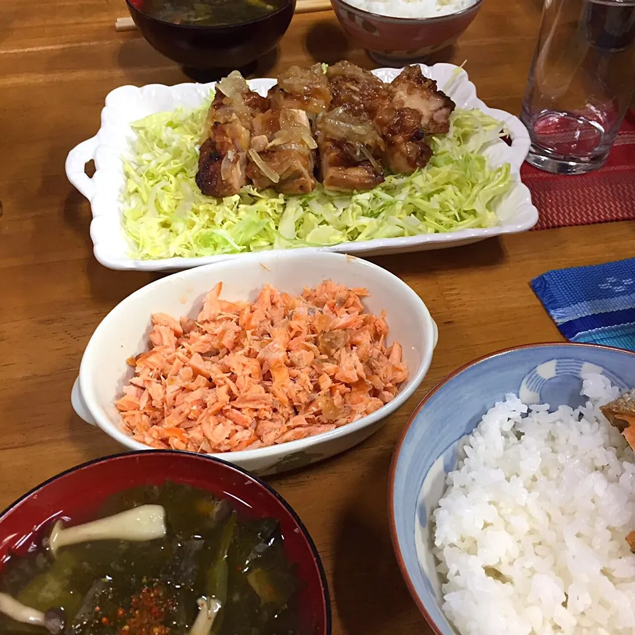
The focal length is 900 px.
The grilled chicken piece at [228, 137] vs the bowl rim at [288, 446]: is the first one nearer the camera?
No.
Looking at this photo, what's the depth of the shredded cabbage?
57.9 cm.
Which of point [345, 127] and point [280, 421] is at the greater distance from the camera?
Point [345, 127].
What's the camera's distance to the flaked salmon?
47.5 cm.
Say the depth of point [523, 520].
41.3 cm.
